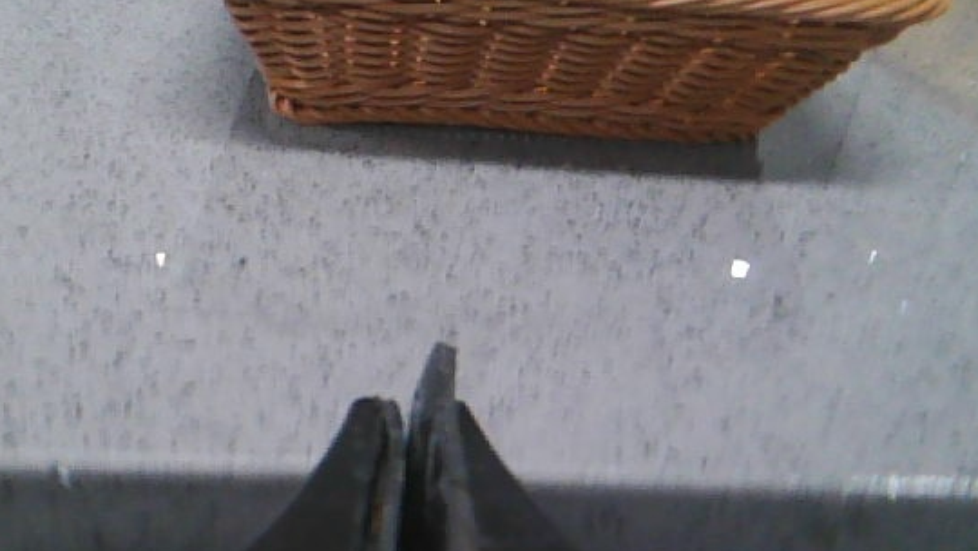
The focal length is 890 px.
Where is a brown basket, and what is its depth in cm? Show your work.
Location: (562, 29)
Endpoints: (225, 3), (948, 3)
Span in pixels = 948 − 225 = 723 px
Real span ≈ 21.3 cm
Distance = focal length × real span ÷ span in pixels = 890 × 21.3 ÷ 723 = 26.2 cm
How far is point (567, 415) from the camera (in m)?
0.195
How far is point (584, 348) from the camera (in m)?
0.216
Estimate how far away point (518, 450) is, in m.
0.185
